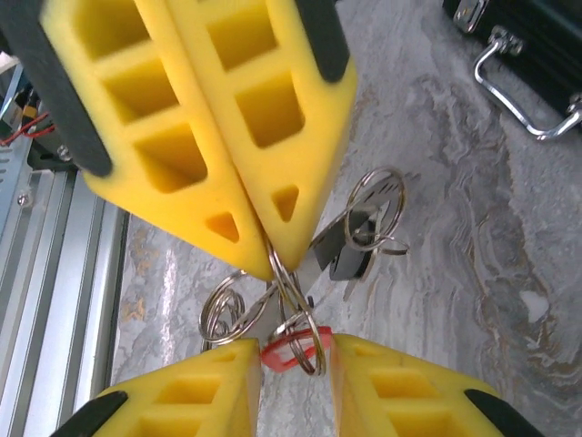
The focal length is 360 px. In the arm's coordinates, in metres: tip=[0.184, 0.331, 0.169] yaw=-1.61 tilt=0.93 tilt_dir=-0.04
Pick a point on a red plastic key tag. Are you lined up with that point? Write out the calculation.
Red plastic key tag: pixel (277, 357)
Spot straight below the gripper: (295, 386)
Error right in the image ~ -0.006 m
Error up in the image ~ 0.003 m
Image right, in the arm's axes = (cos(yaw), sin(yaw)) = (cos(-1.61), sin(-1.61)) = (-0.039, -0.999)
Image up, in the arm's axes = (-sin(yaw), cos(yaw)) = (0.999, -0.039)
Move = error right * image right + error up * image up = -0.006 * (-0.039, -0.999) + 0.003 * (0.999, -0.039) = (0.003, 0.006) m
Target = tip + move = (0.184, 0.331) + (0.003, 0.006) = (0.187, 0.337) m
Distance to move = sqrt(0.003**2 + 0.006**2) = 0.007 m
Lined up (within 0.02 m)? 0.007 < 0.02, so yes
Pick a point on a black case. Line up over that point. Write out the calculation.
Black case: pixel (548, 25)
Spot straight below the gripper: (295, 386)
Error right in the image ~ 0.211 m
Error up in the image ~ 0.259 m
Image right, in the arm's axes = (cos(yaw), sin(yaw)) = (cos(-1.61), sin(-1.61)) = (-0.039, -0.999)
Image up, in the arm's axes = (-sin(yaw), cos(yaw)) = (0.999, -0.039)
Move = error right * image right + error up * image up = 0.211 * (-0.039, -0.999) + 0.259 * (0.999, -0.039) = (0.251, -0.221) m
Target = tip + move = (0.184, 0.331) + (0.251, -0.221) = (0.435, 0.110) m
Distance to move = sqrt(0.251**2 + (-0.221)**2) = 0.334 m
Already lined up (within 0.02 m)? 0.334 >= 0.02, so no
